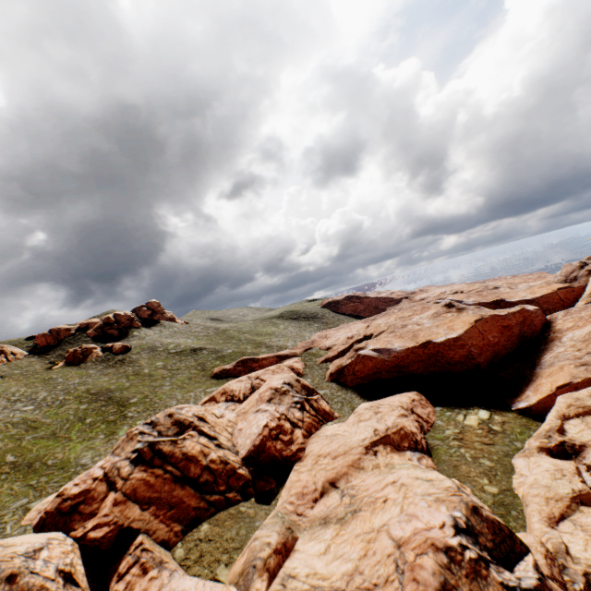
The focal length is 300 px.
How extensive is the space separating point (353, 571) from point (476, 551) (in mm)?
7435

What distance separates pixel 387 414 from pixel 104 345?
64.1 m

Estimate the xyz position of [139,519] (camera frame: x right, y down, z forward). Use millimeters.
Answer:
(-12646, 18199, 24016)

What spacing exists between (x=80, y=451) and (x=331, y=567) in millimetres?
32540

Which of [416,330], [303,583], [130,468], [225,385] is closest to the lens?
[303,583]

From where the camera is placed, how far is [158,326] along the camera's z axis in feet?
262

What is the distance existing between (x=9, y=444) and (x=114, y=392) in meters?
14.6

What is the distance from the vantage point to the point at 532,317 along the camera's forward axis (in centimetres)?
5488

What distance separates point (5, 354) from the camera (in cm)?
6128

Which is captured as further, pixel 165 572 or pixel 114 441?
pixel 114 441

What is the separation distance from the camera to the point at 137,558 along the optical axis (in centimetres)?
2180

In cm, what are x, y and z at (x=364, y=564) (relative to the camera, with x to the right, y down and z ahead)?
(435, 1704, 1870)

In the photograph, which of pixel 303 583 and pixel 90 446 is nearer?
pixel 303 583

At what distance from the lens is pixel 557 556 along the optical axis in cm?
1955

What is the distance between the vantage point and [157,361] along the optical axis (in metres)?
62.2

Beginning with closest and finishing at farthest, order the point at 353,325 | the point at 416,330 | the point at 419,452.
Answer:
1. the point at 419,452
2. the point at 416,330
3. the point at 353,325

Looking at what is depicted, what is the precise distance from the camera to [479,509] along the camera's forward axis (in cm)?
1928

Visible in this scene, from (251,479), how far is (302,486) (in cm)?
526

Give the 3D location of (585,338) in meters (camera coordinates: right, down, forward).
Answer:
(43.77, 6.47, 44.53)

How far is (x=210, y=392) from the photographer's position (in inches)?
1967

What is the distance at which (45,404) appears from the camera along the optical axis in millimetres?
46281

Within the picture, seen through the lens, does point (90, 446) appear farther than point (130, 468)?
Yes

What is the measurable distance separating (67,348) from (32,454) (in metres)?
39.2
